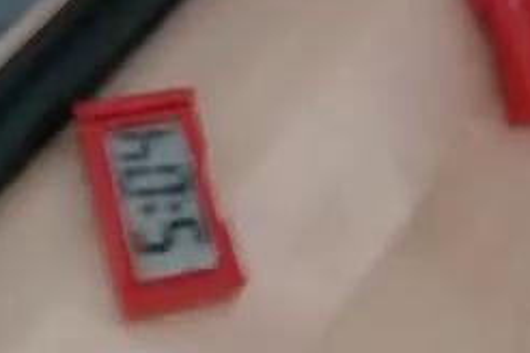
Input: Which half of the frame is the better place to drop a tool that must not touch the grey number display, left or right?
Output: Right
Input: To set a cup down as far from the grey number display as possible, which side of the image should it go on, right or left?
Output: Right
